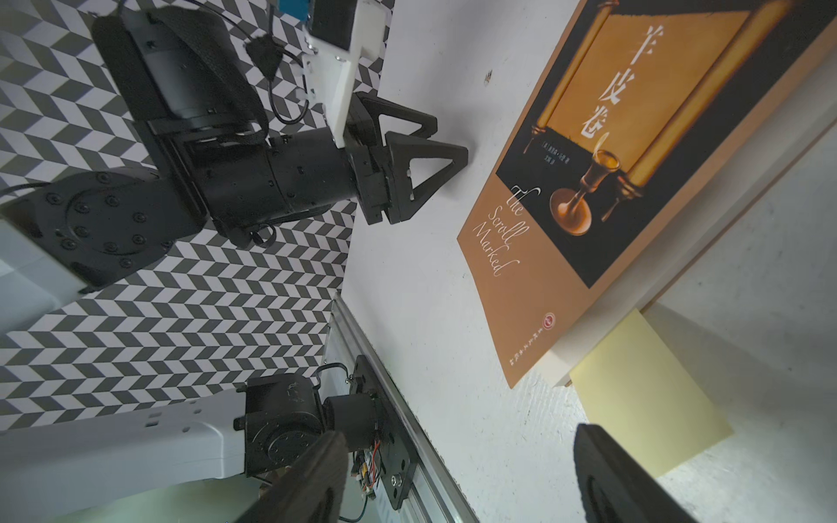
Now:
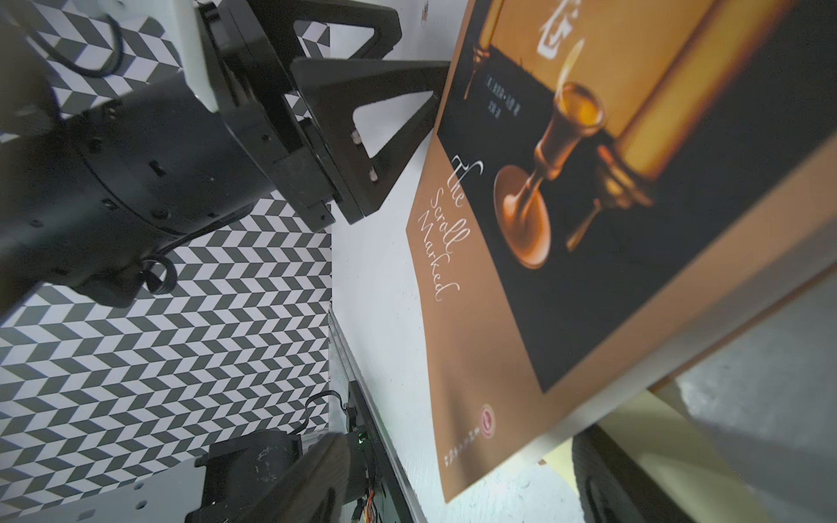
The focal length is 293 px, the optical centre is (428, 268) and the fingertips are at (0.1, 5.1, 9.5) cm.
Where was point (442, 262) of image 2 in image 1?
[500, 251]
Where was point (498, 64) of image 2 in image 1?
[552, 137]
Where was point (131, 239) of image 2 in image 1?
[269, 205]
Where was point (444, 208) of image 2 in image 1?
[503, 218]
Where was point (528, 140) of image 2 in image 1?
[575, 175]
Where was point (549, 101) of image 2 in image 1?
[590, 157]
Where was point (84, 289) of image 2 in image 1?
[230, 231]
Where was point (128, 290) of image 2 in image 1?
[247, 239]
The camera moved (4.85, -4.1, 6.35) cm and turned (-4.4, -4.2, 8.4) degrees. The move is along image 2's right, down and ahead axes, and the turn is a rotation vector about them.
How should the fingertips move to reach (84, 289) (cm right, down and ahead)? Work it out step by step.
Same point in image 1: (230, 231)
Lens distortion: small
With the camera's turn undone = (230, 231) rotated by (4.4, 4.2, -8.4) degrees = (254, 237)
Disparity in x = 254 - 84 = 170 px
Pixels from centre = 254 - 428 = -174 px
Depth = (focal length * move right - pixels from centre * move ahead) / disparity = (293 * 4.85 - (-174) * 6.35) / 170 = (1421.05 - (-1104.9)) / 170 = 2525.95 / 170 = 14.9 cm
Right of the camera = (x - centre x) * depth / focal length = (84 - 428) * 14.9 / 293 = -17.5 cm
Down from the camera = (y - centre y) * depth / focal length = (289 - 268) * 14.9 / 293 = 1.1 cm
From the fingertips = (right, down, depth) - fingertips = (-17.5, 1.1, 14.9) - (0.1, 5.1, 9.5) = (-17.6, -4.0, 5.4) cm
Between the fingers? no
